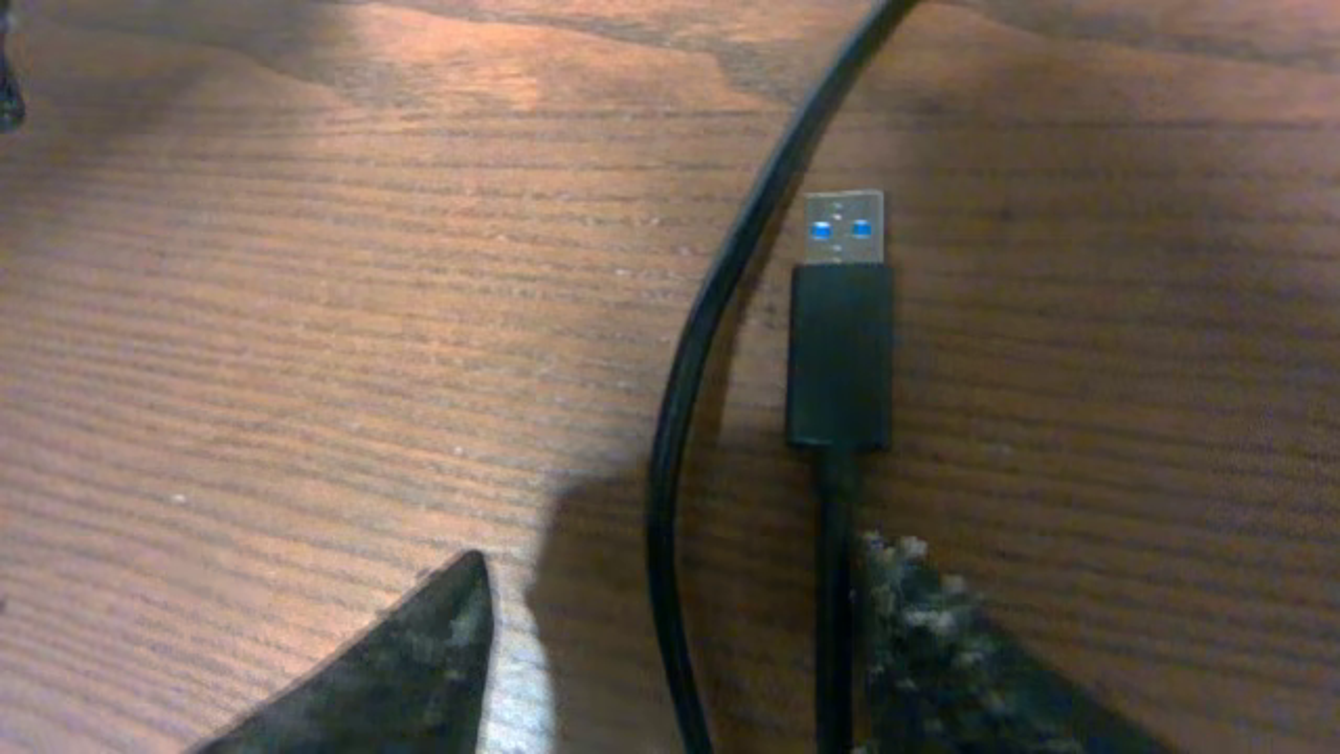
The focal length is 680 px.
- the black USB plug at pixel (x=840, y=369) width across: 1.4 cm
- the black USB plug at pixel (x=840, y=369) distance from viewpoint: 9.9 cm
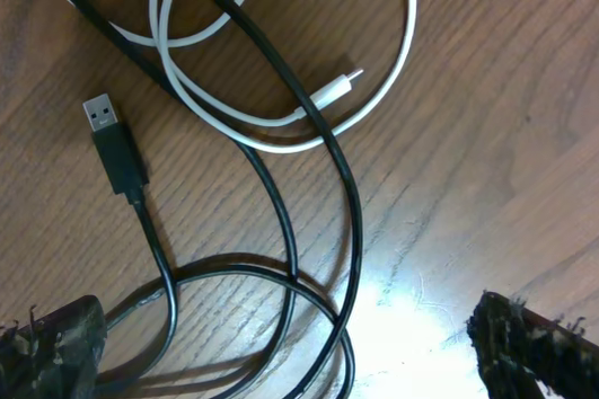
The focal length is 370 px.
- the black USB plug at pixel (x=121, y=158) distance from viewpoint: 14.9 cm
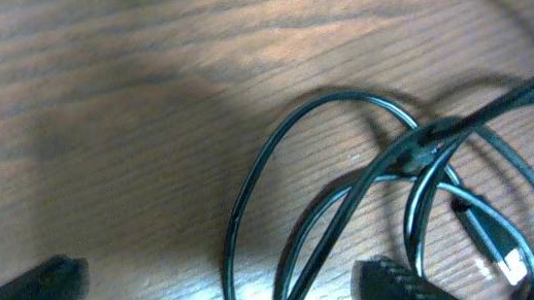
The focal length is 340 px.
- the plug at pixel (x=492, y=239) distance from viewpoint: 15.1 cm
